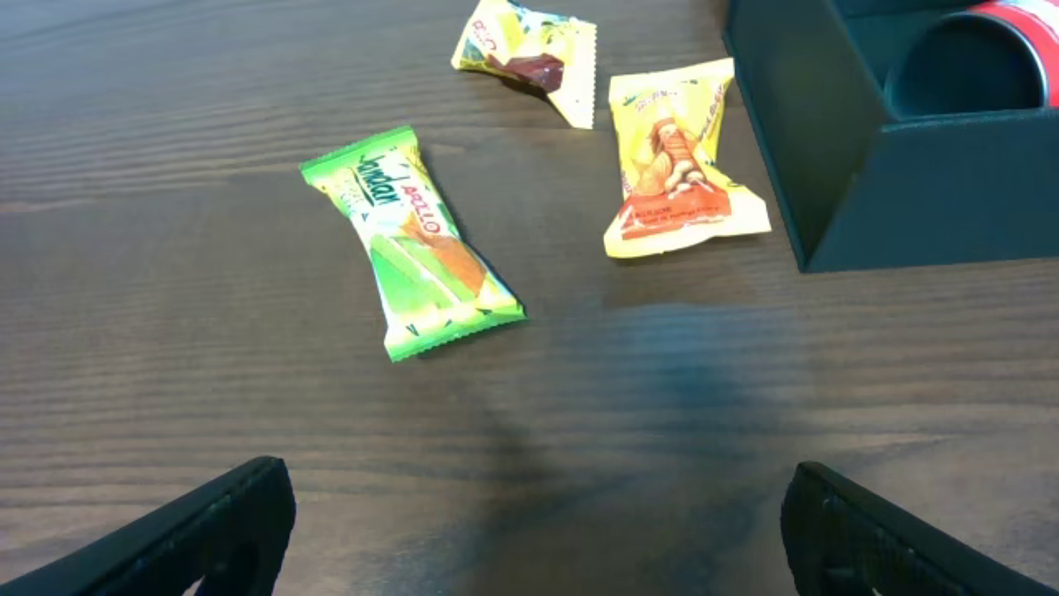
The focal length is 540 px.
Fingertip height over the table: 4 inches
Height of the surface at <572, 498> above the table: 0 inches
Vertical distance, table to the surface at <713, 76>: 1 inch
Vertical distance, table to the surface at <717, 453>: 0 inches
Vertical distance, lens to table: 8 inches
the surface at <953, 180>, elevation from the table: 2 inches
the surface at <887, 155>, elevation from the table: 3 inches
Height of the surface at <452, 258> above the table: 1 inch
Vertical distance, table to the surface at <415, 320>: 1 inch
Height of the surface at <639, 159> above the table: 1 inch
